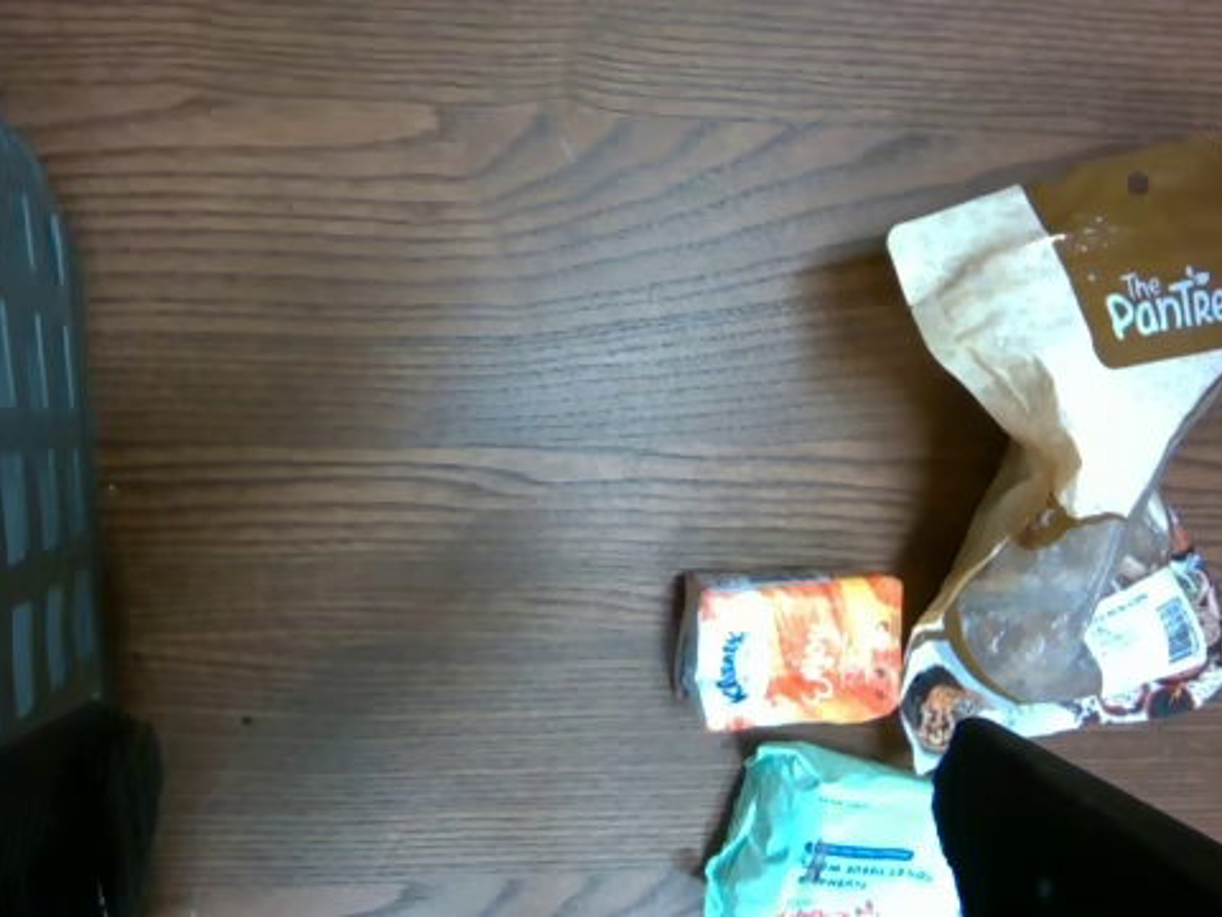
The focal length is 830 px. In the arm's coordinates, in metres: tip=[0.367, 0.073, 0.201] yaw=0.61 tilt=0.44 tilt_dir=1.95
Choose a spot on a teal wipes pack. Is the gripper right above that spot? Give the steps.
Teal wipes pack: at (828, 854)
Going straight down, the gripper lands at: (475, 538)
Error right in the picture ≈ 0.125 m
Error up in the picture ≈ -0.112 m
Picture right, in the arm's axes = (cos(yaw), sin(yaw)) = (cos(0.61), sin(0.61)) = (0.820, 0.573)
Picture up, in the arm's axes = (-sin(yaw), cos(yaw)) = (-0.573, 0.820)
Move = error right × picture right + error up × picture up = 0.125 × (0.820, 0.573) + (-0.112) × (-0.573, 0.820) = (0.167, -0.020) m
New position = tip + move = (0.367, 0.073) + (0.167, -0.020) = (0.534, 0.053) m
Distance to move = √(0.167² + (-0.020)²) = 0.168 m
Lined up (within 0.02 m)? 0.168 ≥ 0.02, so no
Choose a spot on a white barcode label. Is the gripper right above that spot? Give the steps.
White barcode label: at (1144, 640)
Going straight down, the gripper lands at: (475, 538)
Error right in the picture ≈ 0.246 m
Error up in the picture ≈ -0.037 m
Picture right, in the arm's axes = (cos(yaw), sin(yaw)) = (cos(0.61), sin(0.61)) = (0.820, 0.573)
Picture up, in the arm's axes = (-sin(yaw), cos(yaw)) = (-0.573, 0.820)
Move = error right × picture right + error up × picture up = 0.246 × (0.820, 0.573) + (-0.037) × (-0.573, 0.820) = (0.223, 0.111) m
New position = tip + move = (0.367, 0.073) + (0.223, 0.111) = (0.590, 0.184) m
Distance to move = √(0.223² + 0.111²) = 0.249 m
Lined up (within 0.02 m)? 0.249 ≥ 0.02, so no
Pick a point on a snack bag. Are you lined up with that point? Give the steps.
Snack bag: at (1093, 281)
Going straight down, the gripper lands at: (475, 538)
Error right in the picture ≈ 0.183 m
Error up in the picture ≈ 0.086 m
Picture right, in the arm's axes = (cos(yaw), sin(yaw)) = (cos(0.61), sin(0.61)) = (0.820, 0.573)
Picture up, in the arm's axes = (-sin(yaw), cos(yaw)) = (-0.573, 0.820)
Move = error right × picture right + error up × picture up = 0.183 × (0.820, 0.573) + 0.086 × (-0.573, 0.820) = (0.101, 0.175) m
New position = tip + move = (0.367, 0.073) + (0.101, 0.175) = (0.468, 0.248) m
Distance to move = √(0.101² + 0.175²) = 0.202 m
Lined up (within 0.02 m)? 0.202 ≥ 0.02, so no
